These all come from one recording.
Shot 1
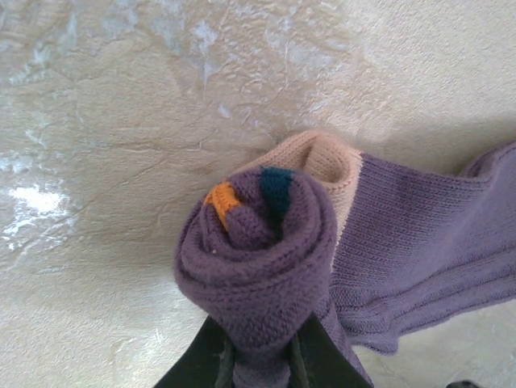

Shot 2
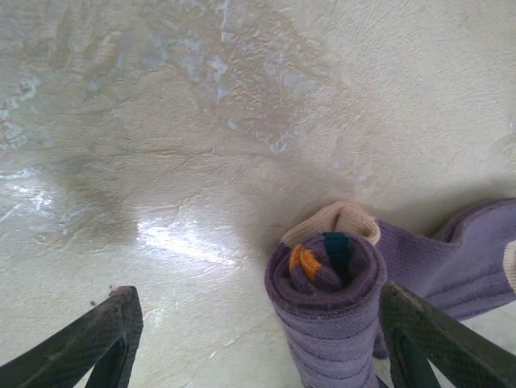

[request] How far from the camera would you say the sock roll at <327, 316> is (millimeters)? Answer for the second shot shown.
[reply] The camera is separated from the sock roll at <327, 316> by 106 mm.
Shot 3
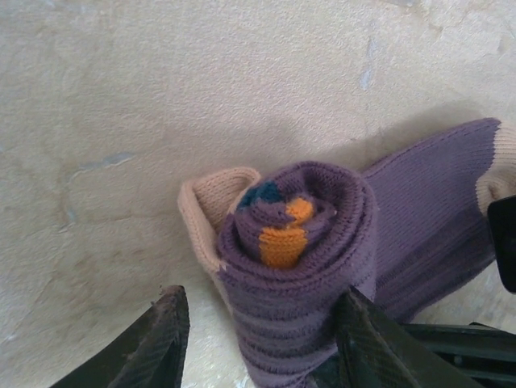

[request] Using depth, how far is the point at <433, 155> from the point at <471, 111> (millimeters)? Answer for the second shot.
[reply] Between the point at <433, 155> and the point at <471, 111>, the distance is 29 mm.
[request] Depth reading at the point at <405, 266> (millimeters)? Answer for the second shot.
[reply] The point at <405, 266> lies at roughly 152 mm from the camera.
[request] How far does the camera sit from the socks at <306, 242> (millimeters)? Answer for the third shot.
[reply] The camera's distance to the socks at <306, 242> comes out to 77 mm.
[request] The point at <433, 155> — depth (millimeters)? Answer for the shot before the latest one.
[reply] Seen from the camera, the point at <433, 155> lies at a depth of 157 mm.
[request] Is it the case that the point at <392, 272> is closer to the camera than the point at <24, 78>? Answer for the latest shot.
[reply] No.
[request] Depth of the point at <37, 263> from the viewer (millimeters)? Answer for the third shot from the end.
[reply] Measured from the camera, the point at <37, 263> is 90 mm away.
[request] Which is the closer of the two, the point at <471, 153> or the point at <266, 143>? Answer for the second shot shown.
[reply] Between the point at <471, 153> and the point at <266, 143>, the one more in the foreground is the point at <266, 143>.
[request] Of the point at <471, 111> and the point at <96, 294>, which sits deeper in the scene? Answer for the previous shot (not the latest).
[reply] Of the point at <471, 111> and the point at <96, 294>, the one sitting further away is the point at <471, 111>.
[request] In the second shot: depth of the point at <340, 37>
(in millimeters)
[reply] Looking through the camera, the point at <340, 37> is about 119 mm away.
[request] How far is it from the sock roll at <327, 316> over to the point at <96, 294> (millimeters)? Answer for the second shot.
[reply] The estimated distance from the point at <96, 294> to the sock roll at <327, 316> is 87 mm.
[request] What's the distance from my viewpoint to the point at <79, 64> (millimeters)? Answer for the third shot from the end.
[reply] The camera sees the point at <79, 64> at a depth of 77 mm.
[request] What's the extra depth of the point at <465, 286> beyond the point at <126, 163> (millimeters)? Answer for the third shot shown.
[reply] The point at <465, 286> sits deeper in the scene than the point at <126, 163>, by 88 mm.
